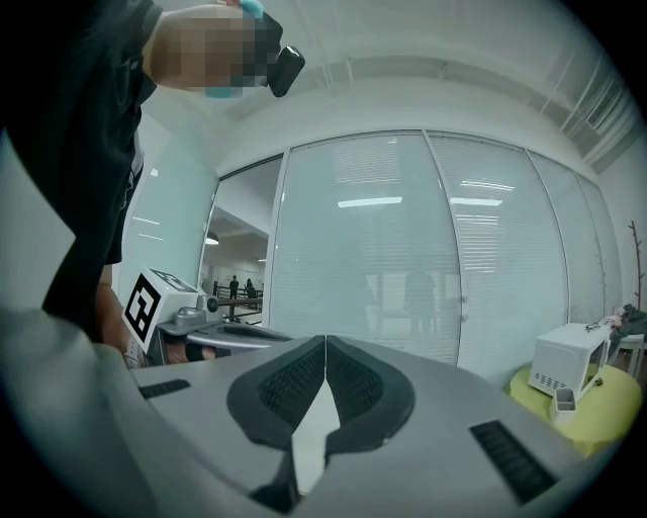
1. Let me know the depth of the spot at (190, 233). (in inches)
46.0 inches
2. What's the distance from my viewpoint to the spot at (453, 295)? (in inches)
24.7 inches
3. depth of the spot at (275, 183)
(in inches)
44.1 inches
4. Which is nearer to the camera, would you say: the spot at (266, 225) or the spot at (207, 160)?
the spot at (266, 225)
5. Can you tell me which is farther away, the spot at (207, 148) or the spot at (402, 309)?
the spot at (207, 148)
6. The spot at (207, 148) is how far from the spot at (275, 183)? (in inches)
44.6 inches
